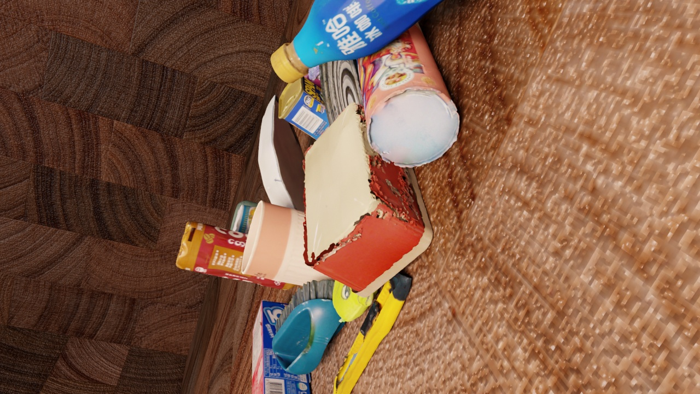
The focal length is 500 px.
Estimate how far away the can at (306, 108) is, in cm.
74.9
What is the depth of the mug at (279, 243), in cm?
57.3
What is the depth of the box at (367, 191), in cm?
43.0
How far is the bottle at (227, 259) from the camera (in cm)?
61.2
